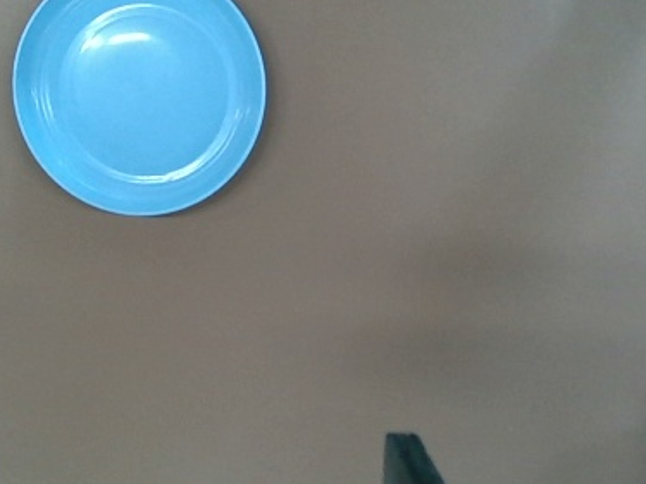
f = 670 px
measured distance the blue plate @ (142, 88) to pixel (57, 409)	12 in
distance camera to pixel (57, 409)	23 in
pixel (627, 414) z-depth	25 in
depth reading for pixel (136, 81)	20 in
camera depth of the blue plate @ (142, 88)	21 in
measured depth of pixel (266, 286)	23 in
real distance pixel (569, 326) to pixel (266, 286)	10 in
sensor-to-pixel (192, 415) distance	23 in
